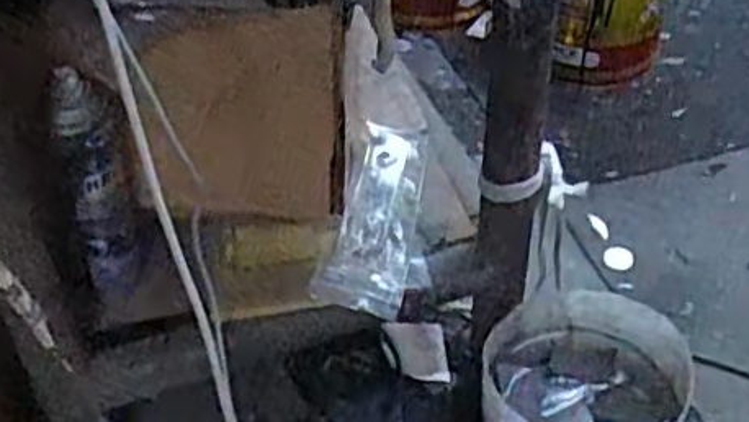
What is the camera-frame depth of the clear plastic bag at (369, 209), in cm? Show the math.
Edges: (409, 131), (352, 309)
Physical span parallel to the image plane ≈ 15.3 cm
Span in pixels = √((409 - 352)² + (309 - 131)²) = 187 px
Focal length ≈ 950 px
Distance from the camera = focal length × physical span / span in pixels = 950 × 15.3 / 187 = 77.7 cm
